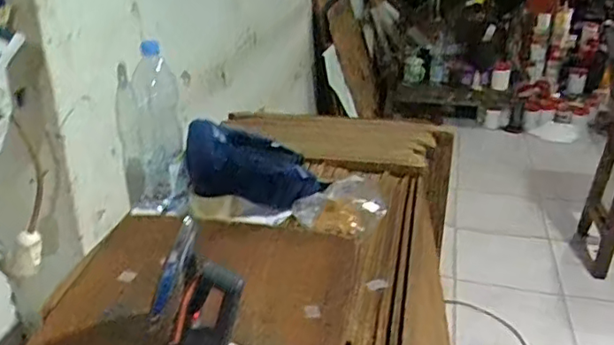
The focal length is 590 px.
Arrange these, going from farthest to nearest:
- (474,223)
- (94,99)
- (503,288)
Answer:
(474,223) > (503,288) > (94,99)

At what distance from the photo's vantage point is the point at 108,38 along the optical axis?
3.601 feet

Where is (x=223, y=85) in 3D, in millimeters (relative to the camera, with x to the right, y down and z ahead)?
(-299, -311, 2124)

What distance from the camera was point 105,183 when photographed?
1.110 meters

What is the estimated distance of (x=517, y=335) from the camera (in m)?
2.081

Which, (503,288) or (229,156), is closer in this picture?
(229,156)

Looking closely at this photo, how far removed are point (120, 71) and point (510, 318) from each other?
1.661 meters

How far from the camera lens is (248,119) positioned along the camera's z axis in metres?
1.663

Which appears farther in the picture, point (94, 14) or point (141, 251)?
point (141, 251)

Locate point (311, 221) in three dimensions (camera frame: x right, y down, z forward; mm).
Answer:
(9, 96, 1161)

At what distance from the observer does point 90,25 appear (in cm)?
102.3

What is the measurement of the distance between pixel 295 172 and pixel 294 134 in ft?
1.382

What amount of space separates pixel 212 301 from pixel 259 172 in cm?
39.0

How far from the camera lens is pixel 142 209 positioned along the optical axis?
119.2cm

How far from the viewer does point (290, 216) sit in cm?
115.9

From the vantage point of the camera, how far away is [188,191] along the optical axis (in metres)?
1.188

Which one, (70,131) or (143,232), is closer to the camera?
(70,131)

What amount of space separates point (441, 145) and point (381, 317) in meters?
0.785

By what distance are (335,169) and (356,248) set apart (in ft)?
1.089

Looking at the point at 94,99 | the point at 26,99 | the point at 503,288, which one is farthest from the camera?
the point at 503,288

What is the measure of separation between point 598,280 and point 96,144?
208.0cm

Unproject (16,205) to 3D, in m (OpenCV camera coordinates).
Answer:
(-0.510, 0.058, 1.045)

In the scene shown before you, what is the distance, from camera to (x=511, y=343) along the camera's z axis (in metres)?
2.045
